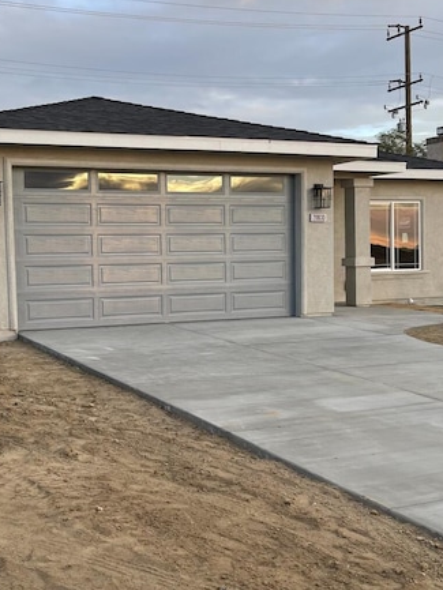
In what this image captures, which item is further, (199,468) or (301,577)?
(199,468)

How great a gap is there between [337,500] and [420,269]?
14.1m

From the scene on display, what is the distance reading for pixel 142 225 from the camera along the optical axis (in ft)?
41.3

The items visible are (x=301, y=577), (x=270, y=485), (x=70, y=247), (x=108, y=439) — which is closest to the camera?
(x=301, y=577)

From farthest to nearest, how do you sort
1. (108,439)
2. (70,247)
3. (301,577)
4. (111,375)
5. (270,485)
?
(70,247) > (111,375) > (108,439) > (270,485) > (301,577)

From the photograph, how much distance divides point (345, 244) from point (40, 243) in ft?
23.7

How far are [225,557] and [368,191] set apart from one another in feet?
43.1

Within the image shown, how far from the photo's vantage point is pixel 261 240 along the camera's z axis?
13.6m

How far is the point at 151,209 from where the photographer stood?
12.6m

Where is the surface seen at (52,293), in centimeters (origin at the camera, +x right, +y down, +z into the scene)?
(-244, -2, 1198)

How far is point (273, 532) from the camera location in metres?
4.79

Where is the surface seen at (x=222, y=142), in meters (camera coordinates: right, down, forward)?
(0.01, -2.29, 12.55)

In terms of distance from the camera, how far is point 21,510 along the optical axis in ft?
16.3

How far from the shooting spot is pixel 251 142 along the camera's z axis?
12.8 m

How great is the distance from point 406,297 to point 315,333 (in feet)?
23.7

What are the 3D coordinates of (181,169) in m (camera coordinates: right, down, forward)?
(-0.61, -1.91, 12.76)

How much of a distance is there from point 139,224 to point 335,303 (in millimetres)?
6144

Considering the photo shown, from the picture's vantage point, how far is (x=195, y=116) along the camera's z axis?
1504 centimetres

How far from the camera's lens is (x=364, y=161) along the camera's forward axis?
16.2 meters

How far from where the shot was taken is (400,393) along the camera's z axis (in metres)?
7.99

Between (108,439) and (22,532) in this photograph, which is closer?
(22,532)

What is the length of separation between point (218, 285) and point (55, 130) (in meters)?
3.57

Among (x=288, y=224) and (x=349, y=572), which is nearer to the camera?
(x=349, y=572)
